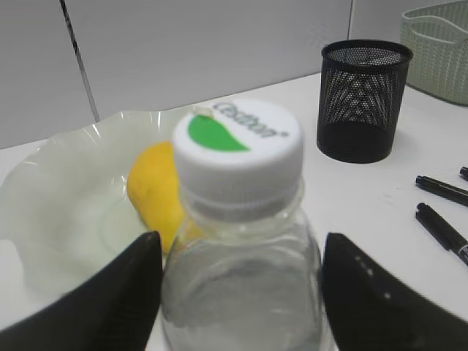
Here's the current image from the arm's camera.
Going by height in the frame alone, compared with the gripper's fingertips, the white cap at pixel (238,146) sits higher.
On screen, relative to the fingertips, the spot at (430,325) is lower.
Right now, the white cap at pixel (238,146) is 57 mm from the gripper tips.
